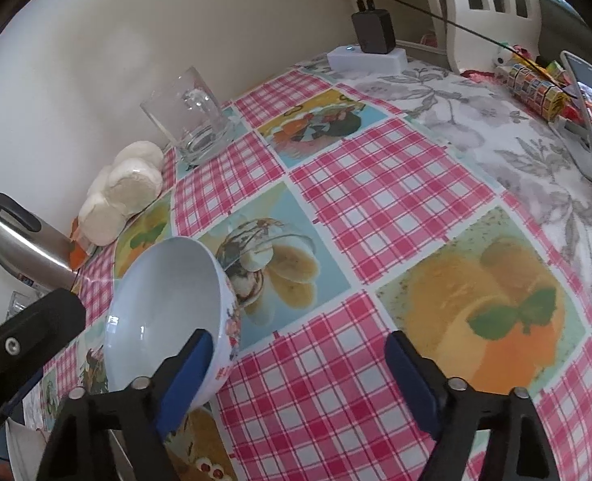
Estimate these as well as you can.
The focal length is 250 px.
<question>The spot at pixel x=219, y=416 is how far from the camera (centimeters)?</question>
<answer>Around 13.0 centimeters.</answer>
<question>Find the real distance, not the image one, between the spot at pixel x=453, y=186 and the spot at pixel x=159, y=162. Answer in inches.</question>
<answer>The distance is about 14.1 inches.</answer>
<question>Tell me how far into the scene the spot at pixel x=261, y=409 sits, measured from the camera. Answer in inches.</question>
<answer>Depth: 4.9 inches.</answer>
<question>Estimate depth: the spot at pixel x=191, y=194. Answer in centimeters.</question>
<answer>I'd say 26.0 centimeters.</answer>
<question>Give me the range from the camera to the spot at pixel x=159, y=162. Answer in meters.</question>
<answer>It's 0.314 meters away.</answer>
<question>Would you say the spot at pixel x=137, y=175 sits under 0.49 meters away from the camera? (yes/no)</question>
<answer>Yes</answer>
